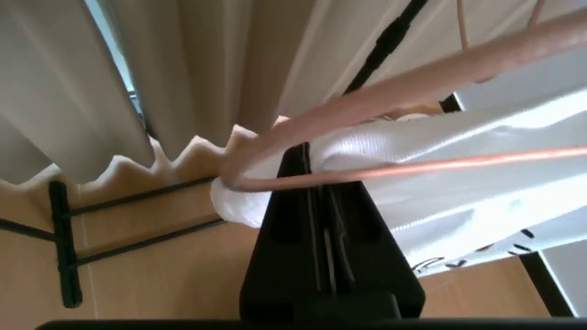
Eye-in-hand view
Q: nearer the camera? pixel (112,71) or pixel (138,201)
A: pixel (112,71)
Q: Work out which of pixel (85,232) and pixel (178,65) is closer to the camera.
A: pixel (178,65)
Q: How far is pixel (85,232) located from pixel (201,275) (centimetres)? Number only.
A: 40.9
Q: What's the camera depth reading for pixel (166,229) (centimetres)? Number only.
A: 103.9
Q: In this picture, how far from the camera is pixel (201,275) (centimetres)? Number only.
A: 100.8
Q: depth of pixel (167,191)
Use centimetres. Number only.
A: 108.5
